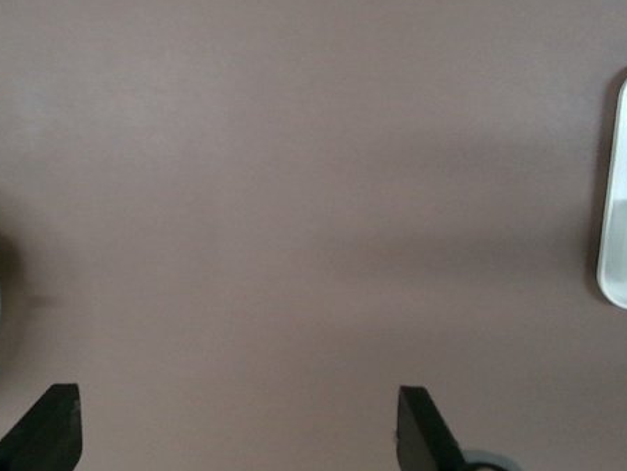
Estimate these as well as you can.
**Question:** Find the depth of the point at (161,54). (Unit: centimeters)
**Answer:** About 47 cm.

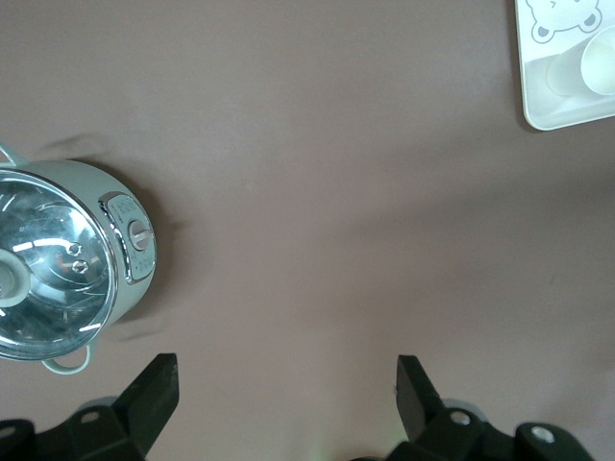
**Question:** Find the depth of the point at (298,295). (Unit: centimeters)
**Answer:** About 59 cm.

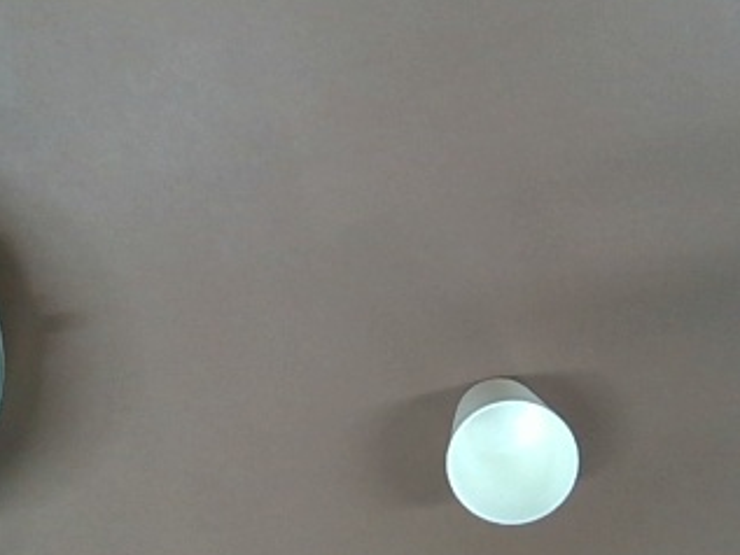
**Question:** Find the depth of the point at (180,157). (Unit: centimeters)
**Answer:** About 59 cm.

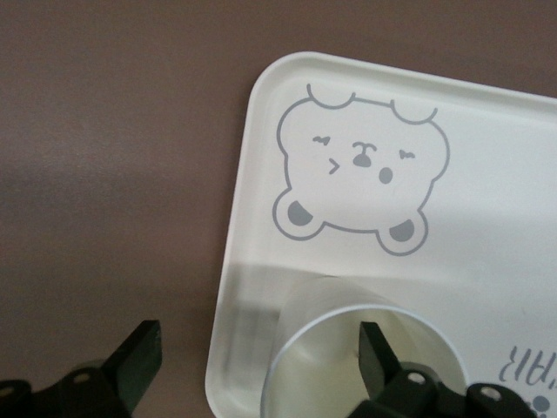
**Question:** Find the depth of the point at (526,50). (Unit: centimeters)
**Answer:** About 20 cm.

